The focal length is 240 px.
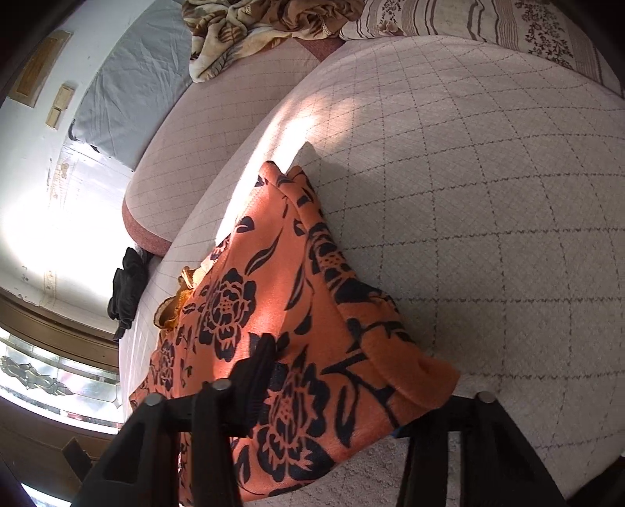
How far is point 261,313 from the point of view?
0.513ft

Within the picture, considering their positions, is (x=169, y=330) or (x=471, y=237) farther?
(x=169, y=330)

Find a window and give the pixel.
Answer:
[47, 374]

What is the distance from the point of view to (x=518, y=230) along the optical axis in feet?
0.282

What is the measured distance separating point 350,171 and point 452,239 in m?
0.108

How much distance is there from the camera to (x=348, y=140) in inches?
7.97

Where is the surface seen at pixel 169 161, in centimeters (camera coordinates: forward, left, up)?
(46.9, 36.5, 28.2)

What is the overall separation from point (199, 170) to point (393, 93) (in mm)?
488

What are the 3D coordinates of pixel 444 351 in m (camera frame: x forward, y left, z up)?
(0.097, -0.060, -0.036)

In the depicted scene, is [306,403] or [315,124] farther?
[315,124]

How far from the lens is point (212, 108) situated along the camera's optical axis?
0.422m

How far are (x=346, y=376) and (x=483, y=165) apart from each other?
5.42 inches

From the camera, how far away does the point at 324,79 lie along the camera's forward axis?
11.99 inches

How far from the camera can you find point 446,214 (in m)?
0.118

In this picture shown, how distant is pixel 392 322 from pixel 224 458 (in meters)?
0.072

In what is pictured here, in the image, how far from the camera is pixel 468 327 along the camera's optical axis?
0.305 feet

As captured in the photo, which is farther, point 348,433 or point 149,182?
point 149,182

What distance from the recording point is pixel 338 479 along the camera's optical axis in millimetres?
101
